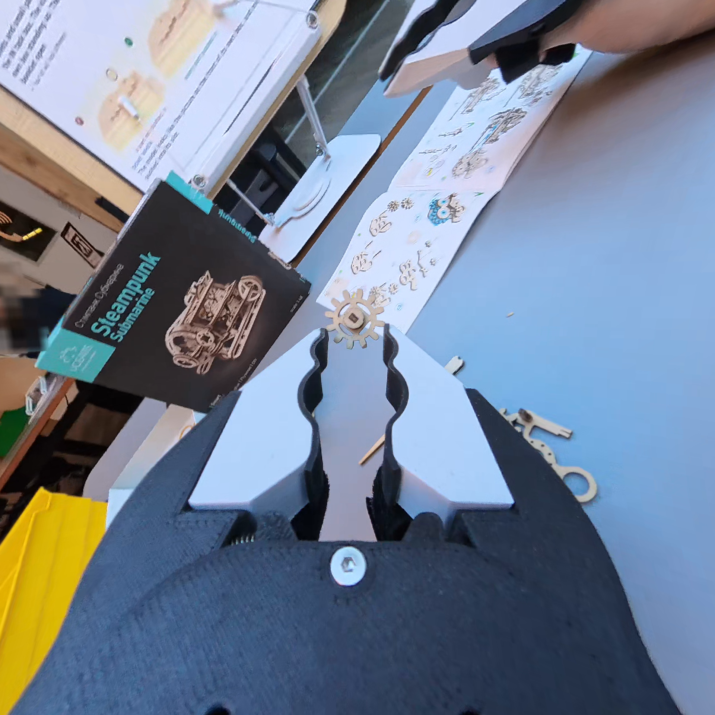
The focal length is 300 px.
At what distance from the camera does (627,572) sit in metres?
0.124

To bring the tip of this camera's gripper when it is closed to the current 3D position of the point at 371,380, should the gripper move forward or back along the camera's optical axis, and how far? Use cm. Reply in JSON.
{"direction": "forward", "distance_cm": 9.6}

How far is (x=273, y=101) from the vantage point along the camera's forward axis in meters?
0.320

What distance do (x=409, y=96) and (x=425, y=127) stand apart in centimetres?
10.2

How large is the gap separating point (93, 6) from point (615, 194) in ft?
1.496

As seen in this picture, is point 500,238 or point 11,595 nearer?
point 500,238

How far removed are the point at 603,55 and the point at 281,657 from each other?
0.404 m

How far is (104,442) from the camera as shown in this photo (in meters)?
2.842

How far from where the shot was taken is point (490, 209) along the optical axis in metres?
0.246

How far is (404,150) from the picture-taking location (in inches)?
14.35

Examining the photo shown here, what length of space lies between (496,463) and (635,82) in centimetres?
31.1

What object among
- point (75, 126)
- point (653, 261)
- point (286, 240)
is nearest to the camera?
point (653, 261)

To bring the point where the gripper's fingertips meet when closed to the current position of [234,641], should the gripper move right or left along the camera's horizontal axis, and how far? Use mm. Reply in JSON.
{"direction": "left", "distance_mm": 17}

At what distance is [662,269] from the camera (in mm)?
160

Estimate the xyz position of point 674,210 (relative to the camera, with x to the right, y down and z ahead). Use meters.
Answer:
(0.176, -0.082, 0.167)

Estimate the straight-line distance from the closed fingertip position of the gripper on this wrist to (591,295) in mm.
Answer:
141

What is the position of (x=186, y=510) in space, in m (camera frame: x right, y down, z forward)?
(-0.036, 0.032, 0.063)

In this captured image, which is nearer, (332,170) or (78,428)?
(332,170)

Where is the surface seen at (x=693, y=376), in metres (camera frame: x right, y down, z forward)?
(0.152, 0.009, 0.135)

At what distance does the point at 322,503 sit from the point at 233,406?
0.549 ft

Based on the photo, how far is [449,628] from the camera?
43 mm

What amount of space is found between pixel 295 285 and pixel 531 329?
249mm

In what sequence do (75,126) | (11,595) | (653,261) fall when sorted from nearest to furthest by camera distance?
(653,261)
(11,595)
(75,126)

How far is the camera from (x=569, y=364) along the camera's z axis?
0.548 ft

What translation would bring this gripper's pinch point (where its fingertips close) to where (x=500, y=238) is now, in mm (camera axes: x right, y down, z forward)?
(110, -77, 76)

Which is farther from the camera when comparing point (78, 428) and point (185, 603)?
point (78, 428)

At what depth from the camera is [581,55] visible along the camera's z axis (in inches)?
9.93
